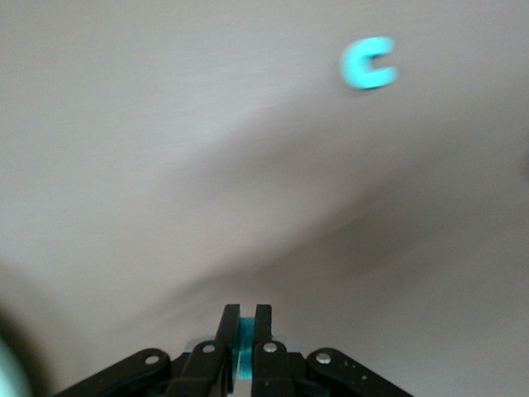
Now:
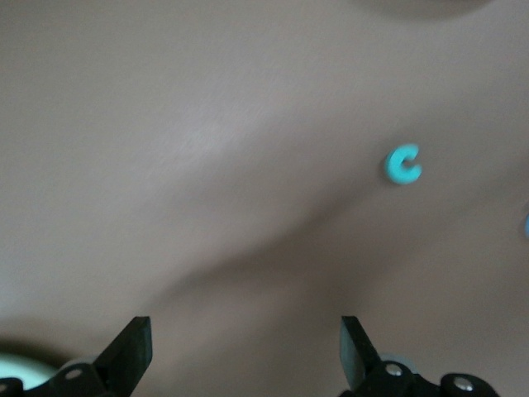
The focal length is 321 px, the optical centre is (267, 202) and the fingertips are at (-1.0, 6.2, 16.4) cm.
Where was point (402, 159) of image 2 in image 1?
[362, 54]
